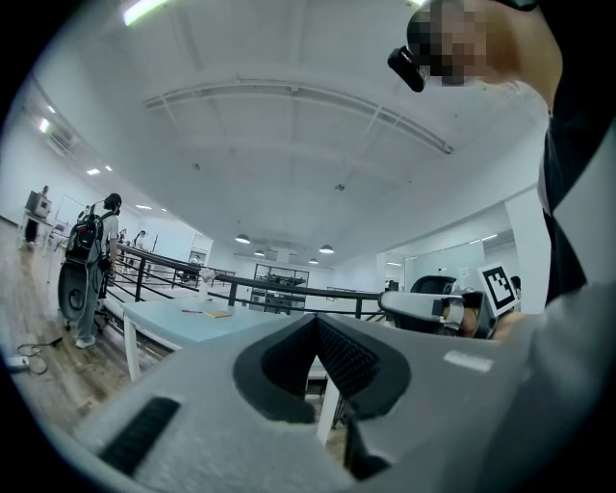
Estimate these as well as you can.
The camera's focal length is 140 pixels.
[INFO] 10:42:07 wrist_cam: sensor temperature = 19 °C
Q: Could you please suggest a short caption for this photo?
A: Fisheye gripper view of a bright indoor workspace
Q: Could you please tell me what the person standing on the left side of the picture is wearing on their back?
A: The person on the left is wearing a dark backpack.
Q: Depth of the surface at (281,135) from the viewer? [centimeters]
A: Approximately 238cm.
Q: Quick one: depth of the point seen at (191,311)? [centimeters]
A: Approximately 74cm.
Q: distance camera the point seen at (218,313)
[centimeters]
A: Approximately 86cm.
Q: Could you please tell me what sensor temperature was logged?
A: 19 °C
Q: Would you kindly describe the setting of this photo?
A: It is a large, bright indoor room with white walls, a wood-look floor and dark railings.
